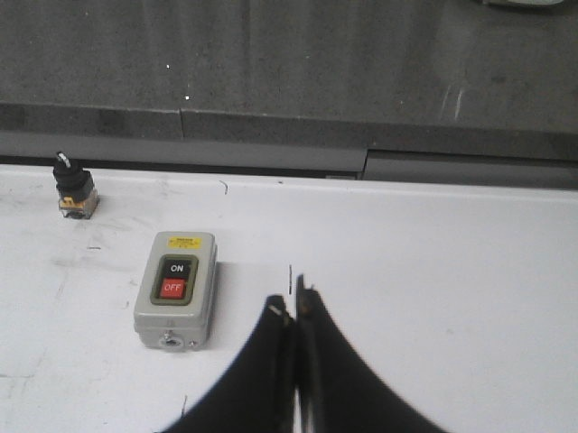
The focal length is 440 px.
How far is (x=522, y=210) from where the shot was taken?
0.548m

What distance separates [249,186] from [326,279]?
16.6 centimetres

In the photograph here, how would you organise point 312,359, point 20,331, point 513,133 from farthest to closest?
1. point 513,133
2. point 20,331
3. point 312,359

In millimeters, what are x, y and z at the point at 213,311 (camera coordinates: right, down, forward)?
(-68, 99, 415)

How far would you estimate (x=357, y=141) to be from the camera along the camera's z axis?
0.523 meters

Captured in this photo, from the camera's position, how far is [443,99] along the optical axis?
55.4 centimetres

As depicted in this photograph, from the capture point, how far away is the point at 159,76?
55.6 cm

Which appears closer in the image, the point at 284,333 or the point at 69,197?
the point at 284,333

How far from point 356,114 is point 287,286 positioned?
0.216m

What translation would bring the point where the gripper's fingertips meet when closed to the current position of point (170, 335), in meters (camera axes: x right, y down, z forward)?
(-0.097, 0.073, 0.247)

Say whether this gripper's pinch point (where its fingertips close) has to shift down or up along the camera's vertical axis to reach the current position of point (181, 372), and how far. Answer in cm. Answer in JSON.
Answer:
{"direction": "down", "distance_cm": 10.6}

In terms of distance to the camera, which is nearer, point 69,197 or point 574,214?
point 69,197

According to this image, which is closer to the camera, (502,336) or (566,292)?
(502,336)

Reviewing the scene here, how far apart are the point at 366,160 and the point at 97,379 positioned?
0.377m

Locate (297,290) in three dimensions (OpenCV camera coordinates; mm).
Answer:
(11, 83, 441)

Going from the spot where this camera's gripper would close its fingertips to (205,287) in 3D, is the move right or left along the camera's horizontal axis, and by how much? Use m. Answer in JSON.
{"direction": "left", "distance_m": 0.071}

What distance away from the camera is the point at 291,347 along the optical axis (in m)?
0.089

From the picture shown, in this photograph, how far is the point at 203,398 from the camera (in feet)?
0.230

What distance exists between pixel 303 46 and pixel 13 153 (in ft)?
1.352

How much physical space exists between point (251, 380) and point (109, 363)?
346 millimetres

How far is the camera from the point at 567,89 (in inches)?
23.36

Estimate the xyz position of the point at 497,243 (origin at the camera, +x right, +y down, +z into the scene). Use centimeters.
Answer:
(23.7, 4.2, 50.4)

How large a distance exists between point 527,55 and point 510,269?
373 millimetres

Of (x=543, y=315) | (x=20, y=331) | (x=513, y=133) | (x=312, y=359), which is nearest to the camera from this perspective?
(x=312, y=359)

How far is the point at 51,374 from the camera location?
36.4 centimetres

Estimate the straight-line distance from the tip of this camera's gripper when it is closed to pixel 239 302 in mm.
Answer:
318

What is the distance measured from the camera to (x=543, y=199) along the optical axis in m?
0.565
